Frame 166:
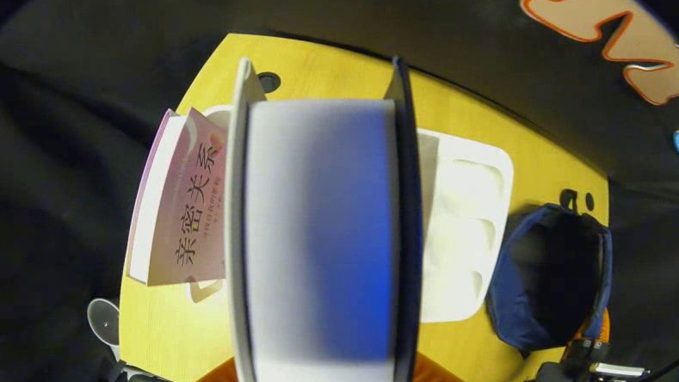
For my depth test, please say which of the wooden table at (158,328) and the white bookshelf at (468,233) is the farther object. Farther: the wooden table
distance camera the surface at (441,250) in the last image Estimated at 283 mm.
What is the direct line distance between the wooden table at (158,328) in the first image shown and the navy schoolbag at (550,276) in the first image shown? They're about 769 mm apart.
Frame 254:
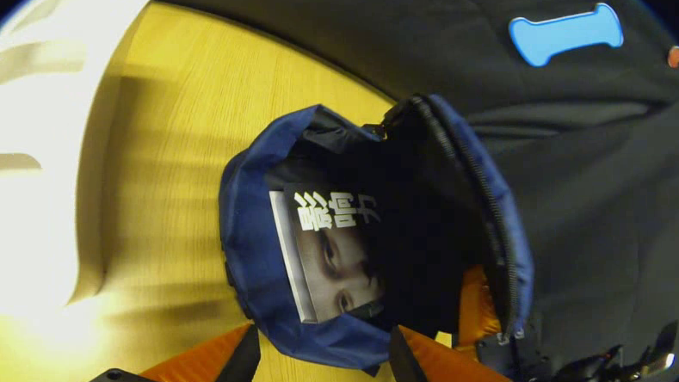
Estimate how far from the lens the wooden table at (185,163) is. The camera is 253 mm from the wooden table at (185,163).
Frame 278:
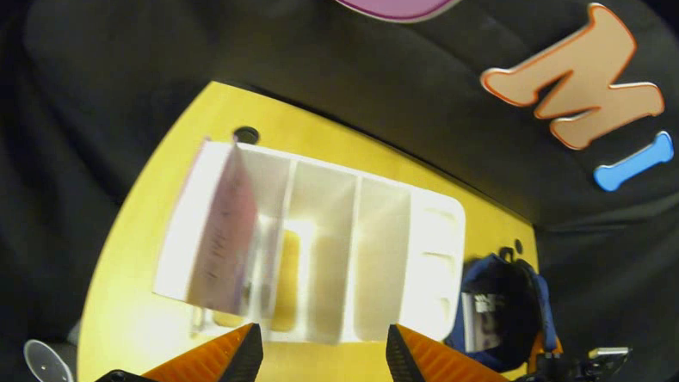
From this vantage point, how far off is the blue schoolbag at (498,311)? The blue schoolbag at (498,311) sits about 512 mm away.
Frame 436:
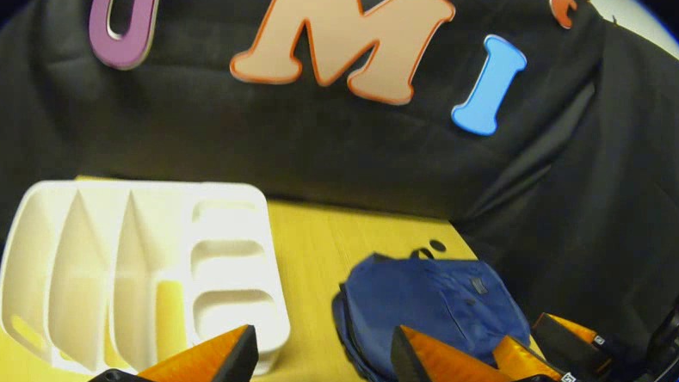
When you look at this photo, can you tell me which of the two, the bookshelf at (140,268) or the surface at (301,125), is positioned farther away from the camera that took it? It's the surface at (301,125).
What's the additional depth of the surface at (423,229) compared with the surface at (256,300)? 511 mm farther.
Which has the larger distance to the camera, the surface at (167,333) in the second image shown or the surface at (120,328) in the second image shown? Probably the surface at (167,333) in the second image shown.
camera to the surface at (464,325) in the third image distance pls Roughly 476 mm from the viewpoint.
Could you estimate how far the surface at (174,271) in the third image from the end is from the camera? It's 208 mm away.
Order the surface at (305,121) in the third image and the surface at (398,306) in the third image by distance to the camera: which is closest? The closer one is the surface at (398,306) in the third image.
